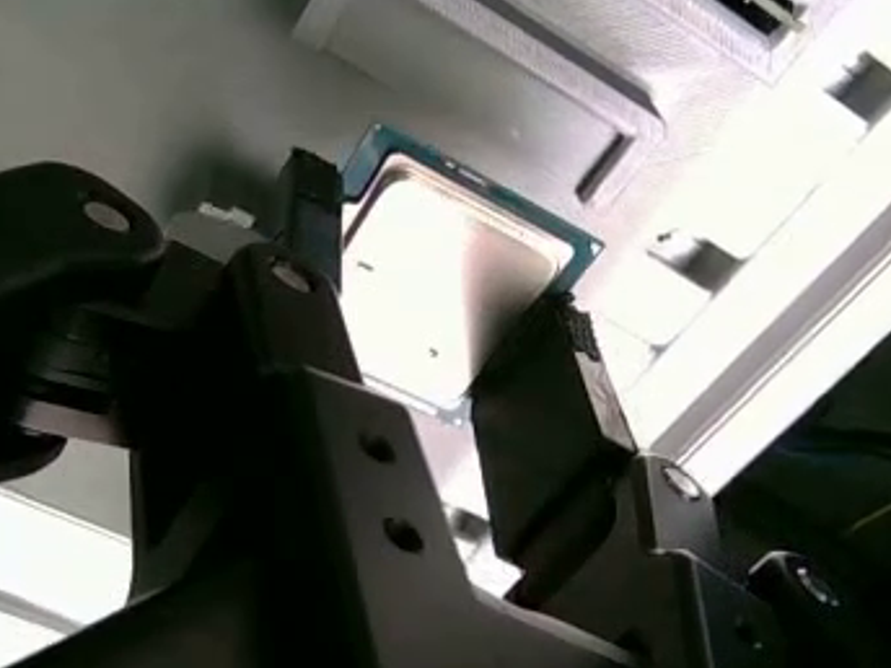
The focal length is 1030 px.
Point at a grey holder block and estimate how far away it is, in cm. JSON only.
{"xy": [394, 11], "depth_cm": 15.1}
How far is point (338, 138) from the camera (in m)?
0.172
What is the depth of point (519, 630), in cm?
9.2
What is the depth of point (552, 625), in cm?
9.8
